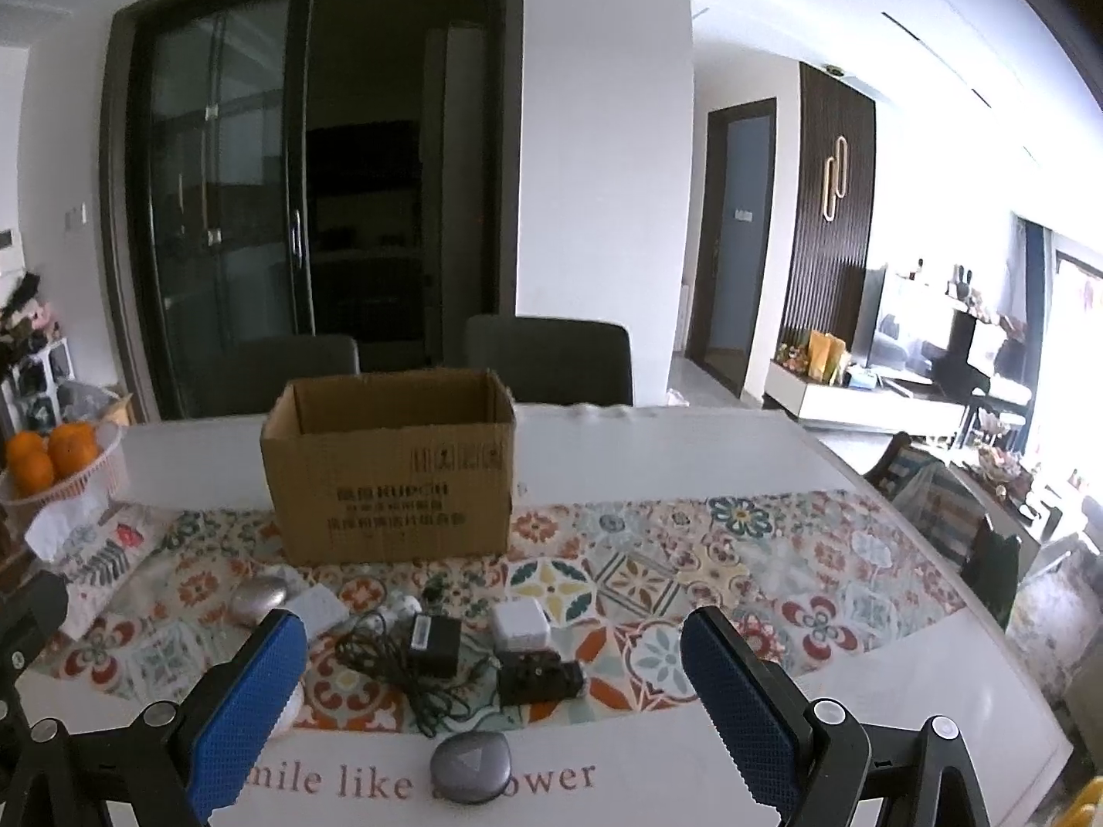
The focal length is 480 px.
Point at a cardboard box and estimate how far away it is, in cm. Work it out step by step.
Location: (379, 467)
Edges: (267, 476), (512, 458)
Apparent span = sqrt((512 - 267)^2 + (476 - 458)^2) = 246 px
Real span: about 22.4 cm
Distance = focal length * real span / apparent span = 480 * 22.4 / 246 = 43.7 cm
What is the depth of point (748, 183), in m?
2.533
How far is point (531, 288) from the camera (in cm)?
148.7
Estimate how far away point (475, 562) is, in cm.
48.2
